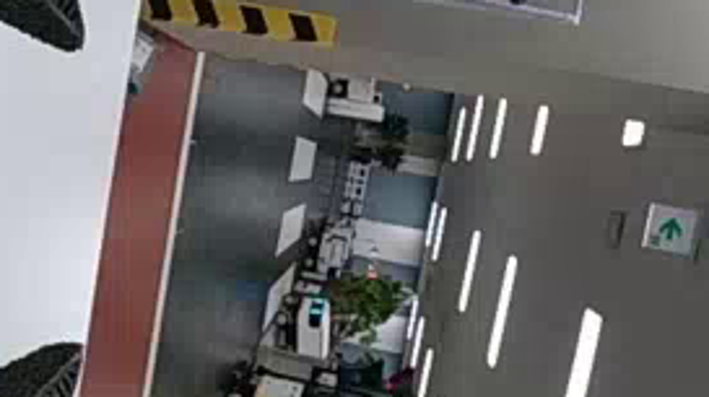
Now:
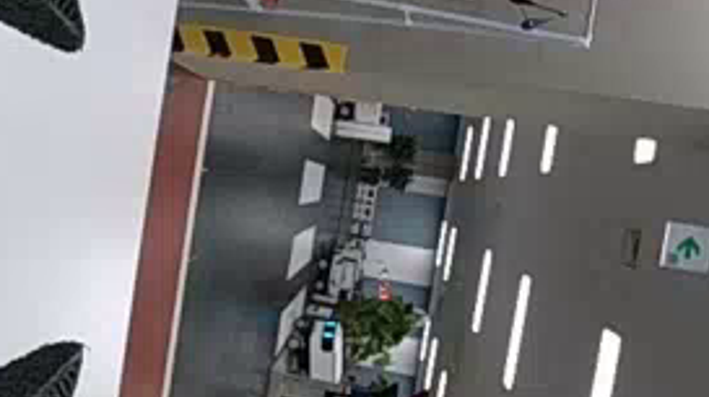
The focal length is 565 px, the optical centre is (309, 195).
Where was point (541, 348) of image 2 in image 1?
[525, 328]
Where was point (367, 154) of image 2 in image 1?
[359, 133]
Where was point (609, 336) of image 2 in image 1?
[590, 316]
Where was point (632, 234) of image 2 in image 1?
[617, 217]
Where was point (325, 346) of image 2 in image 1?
[313, 323]
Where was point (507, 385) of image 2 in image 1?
[491, 364]
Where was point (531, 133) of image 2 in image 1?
[522, 113]
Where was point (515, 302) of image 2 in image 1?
[501, 282]
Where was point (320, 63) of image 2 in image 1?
[309, 35]
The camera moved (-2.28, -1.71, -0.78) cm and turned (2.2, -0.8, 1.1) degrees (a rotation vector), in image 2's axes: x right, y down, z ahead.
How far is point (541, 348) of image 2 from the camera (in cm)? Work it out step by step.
Same point in image 1: (525, 328)
Lens distortion: small
With the camera's turn undone = (525, 328) rotated by (-2.2, 0.8, -1.1) degrees = (539, 348)
Shift in x = 539 - 541 = -2 px, too small to triangulate
Depth by eye ~ 534.9 cm
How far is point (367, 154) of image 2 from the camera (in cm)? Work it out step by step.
Same point in image 1: (359, 133)
Lens distortion: small
With the camera's turn undone = (359, 133) rotated by (-2.2, 0.8, -1.1) degrees = (366, 154)
Shift in x = 366 - 367 = -1 px, too small to triangulate
Depth by eye ~ 1315.3 cm
